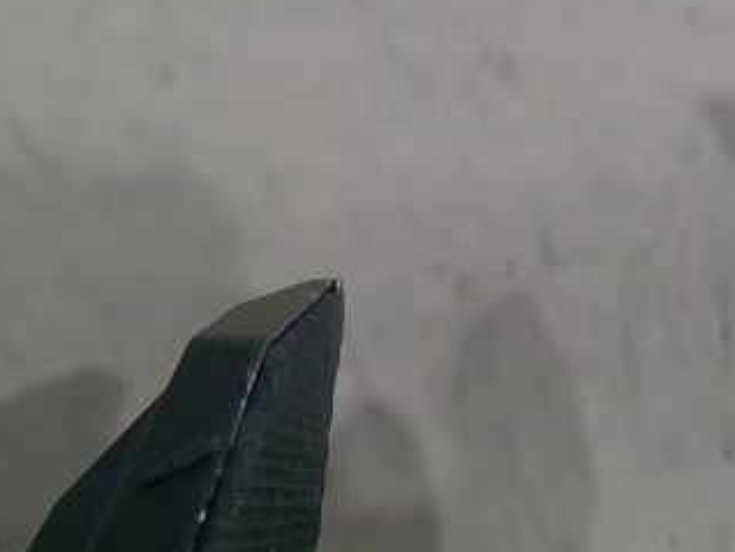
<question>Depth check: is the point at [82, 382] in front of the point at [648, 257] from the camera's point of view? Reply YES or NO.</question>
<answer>YES</answer>
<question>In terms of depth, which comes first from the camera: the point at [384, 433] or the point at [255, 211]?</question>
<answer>point at [384, 433]</answer>
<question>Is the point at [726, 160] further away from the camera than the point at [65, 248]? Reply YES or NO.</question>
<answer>YES</answer>
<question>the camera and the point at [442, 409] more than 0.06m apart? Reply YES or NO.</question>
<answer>YES</answer>
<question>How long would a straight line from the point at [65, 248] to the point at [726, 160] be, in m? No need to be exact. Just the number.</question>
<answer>0.13</answer>
